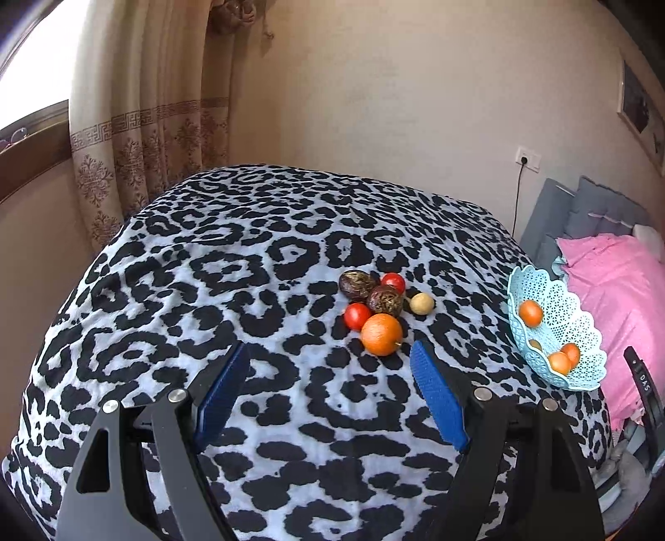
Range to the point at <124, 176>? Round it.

approx. 48 centimetres

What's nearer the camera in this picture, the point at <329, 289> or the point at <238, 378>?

the point at <238, 378>

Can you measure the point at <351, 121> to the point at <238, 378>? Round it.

approx. 123 centimetres

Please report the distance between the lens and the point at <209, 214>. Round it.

approx. 36 centimetres

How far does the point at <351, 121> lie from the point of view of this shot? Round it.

approx. 105 centimetres

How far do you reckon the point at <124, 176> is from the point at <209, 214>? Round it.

approx. 41 centimetres

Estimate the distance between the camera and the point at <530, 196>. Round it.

approx. 107 centimetres

